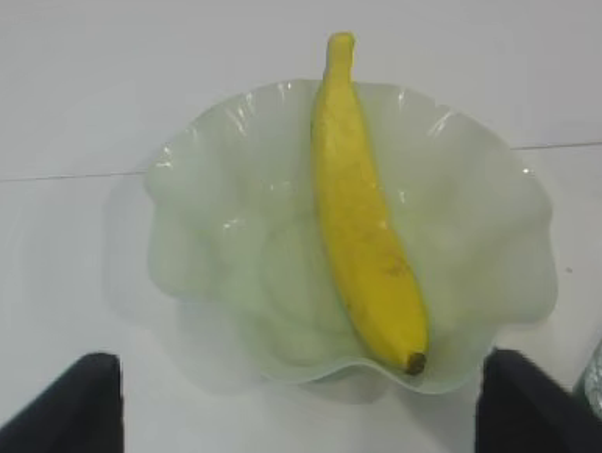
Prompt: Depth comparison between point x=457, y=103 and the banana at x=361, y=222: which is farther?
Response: point x=457, y=103

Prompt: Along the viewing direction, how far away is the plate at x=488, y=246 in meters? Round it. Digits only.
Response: 0.43

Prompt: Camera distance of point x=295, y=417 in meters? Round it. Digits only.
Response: 0.38

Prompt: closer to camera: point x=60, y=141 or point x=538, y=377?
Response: point x=538, y=377

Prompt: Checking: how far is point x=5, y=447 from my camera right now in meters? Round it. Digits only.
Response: 0.09

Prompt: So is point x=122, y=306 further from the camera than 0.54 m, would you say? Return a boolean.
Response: false

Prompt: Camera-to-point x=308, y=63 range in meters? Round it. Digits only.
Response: 0.58

